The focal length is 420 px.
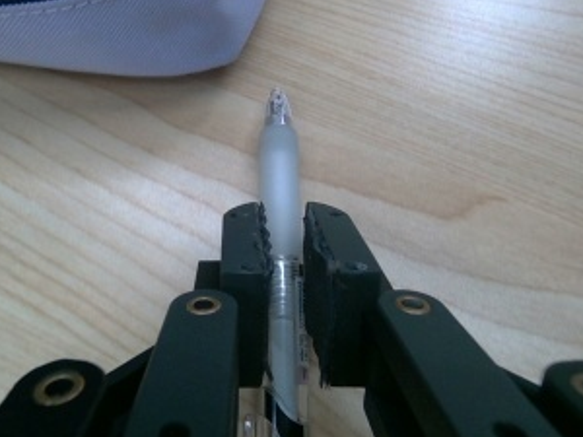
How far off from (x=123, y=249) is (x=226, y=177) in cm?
3.6

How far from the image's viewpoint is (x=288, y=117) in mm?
130

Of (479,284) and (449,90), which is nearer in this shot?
(479,284)

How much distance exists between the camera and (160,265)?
112 millimetres

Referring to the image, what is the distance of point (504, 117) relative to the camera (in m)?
0.138

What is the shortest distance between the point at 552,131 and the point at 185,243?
116mm

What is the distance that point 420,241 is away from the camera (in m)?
0.120

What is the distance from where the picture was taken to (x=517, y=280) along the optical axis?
11.7 centimetres

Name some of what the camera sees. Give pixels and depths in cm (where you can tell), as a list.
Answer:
- clear pen (280,171)
- grey pencil case (78,30): 9.8 cm

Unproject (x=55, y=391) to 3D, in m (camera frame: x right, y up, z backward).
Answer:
(-0.031, -0.023, -0.053)

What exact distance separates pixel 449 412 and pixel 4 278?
0.365ft

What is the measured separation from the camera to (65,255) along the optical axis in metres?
0.111

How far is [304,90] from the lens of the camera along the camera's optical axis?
13.8 cm

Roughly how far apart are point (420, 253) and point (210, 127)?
0.072 m

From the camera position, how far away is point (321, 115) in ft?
0.440

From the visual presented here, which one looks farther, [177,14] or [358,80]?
[358,80]

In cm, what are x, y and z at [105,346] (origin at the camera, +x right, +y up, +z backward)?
(-4.7, -3.3, -10.3)

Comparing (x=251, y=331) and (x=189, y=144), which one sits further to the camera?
(x=189, y=144)
